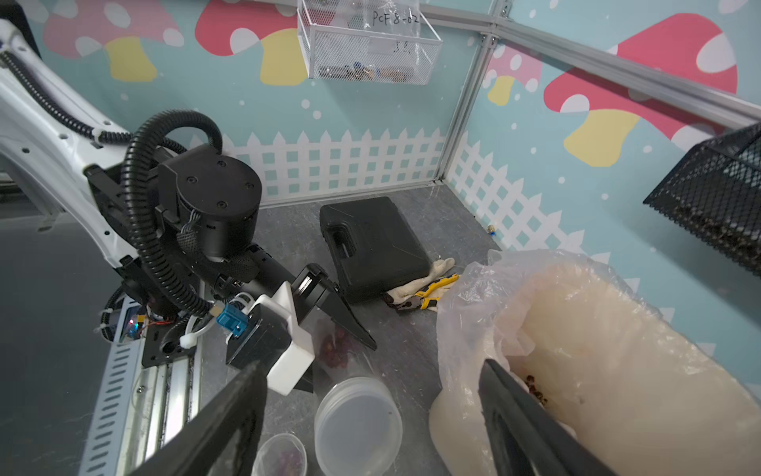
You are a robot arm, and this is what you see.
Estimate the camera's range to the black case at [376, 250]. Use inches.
22.3 in
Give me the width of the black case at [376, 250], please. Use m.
0.192 m
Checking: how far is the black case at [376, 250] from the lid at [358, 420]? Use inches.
16.1 in
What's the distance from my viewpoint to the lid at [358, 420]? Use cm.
16.5 cm
